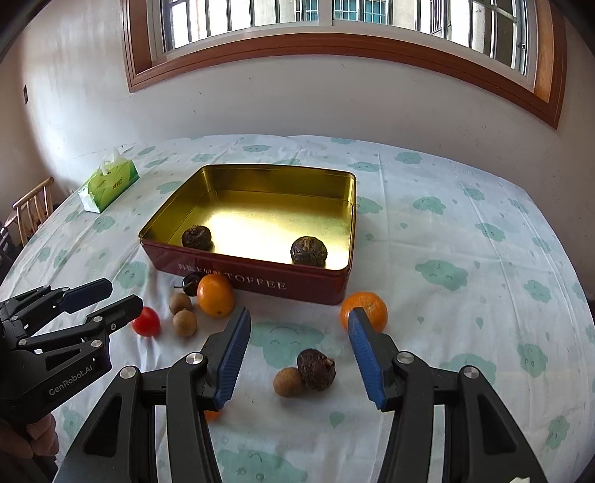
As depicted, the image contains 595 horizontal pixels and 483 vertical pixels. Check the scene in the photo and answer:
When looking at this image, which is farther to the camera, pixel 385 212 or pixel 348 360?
pixel 385 212

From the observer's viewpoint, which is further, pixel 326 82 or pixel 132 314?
pixel 326 82

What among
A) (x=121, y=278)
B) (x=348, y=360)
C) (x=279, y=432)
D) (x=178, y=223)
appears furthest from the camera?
(x=178, y=223)

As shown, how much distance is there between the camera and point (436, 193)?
14.38 inches

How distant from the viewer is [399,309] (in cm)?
21.1

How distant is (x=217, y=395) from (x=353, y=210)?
0.720 feet

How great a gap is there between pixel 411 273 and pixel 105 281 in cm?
31.4

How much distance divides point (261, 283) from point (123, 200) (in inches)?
15.44

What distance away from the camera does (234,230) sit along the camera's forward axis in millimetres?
303

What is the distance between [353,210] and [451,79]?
1.841 feet

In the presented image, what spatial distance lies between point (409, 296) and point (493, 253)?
18.0cm

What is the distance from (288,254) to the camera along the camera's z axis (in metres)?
0.270

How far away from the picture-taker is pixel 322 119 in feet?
2.017

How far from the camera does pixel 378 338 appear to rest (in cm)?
8.7

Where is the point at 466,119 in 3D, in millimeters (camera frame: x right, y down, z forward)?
(472, -351, 472)

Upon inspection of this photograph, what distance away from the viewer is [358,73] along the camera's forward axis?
49.8 centimetres

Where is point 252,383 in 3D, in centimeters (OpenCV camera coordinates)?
(-3.8, 11.6, 16.6)

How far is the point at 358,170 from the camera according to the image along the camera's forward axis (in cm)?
41.8

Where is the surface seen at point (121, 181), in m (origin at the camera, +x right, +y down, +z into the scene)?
(-0.384, -0.135, 0.397)

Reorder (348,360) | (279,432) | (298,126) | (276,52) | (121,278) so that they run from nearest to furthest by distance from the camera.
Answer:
(279,432), (348,360), (121,278), (276,52), (298,126)

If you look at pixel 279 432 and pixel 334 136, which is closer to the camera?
pixel 279 432

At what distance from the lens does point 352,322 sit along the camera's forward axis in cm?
11.0

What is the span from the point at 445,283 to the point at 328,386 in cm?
17.4
